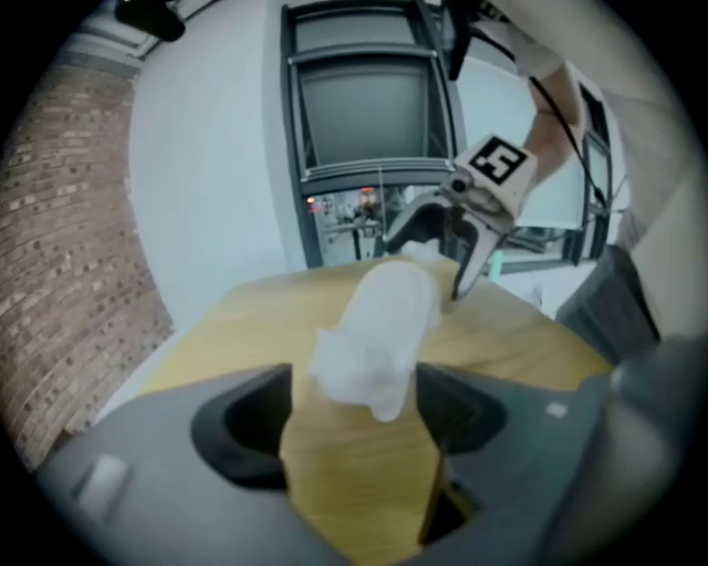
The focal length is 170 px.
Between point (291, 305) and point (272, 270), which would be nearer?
point (291, 305)

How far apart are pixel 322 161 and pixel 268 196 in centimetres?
63.6

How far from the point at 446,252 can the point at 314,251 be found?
2.897 ft

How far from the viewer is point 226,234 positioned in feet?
2.155

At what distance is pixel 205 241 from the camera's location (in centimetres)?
66.8

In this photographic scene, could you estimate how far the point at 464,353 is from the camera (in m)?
0.160

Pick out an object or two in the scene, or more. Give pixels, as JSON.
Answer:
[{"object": "bottle", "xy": [377, 332]}]

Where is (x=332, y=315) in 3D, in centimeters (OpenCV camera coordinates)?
(-3.7, 5.3, 25.8)

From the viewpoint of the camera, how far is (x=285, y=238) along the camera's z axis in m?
0.715

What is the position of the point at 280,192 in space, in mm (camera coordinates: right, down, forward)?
(-340, -403, 663)

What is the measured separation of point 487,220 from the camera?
162mm

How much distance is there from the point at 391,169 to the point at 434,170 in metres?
0.248

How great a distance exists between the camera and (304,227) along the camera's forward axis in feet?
2.954

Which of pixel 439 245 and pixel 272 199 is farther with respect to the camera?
pixel 439 245

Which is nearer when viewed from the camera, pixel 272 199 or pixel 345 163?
pixel 272 199

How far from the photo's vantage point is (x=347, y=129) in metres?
0.881

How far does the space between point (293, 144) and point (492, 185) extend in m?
0.996

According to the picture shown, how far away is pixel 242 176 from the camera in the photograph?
1.821ft
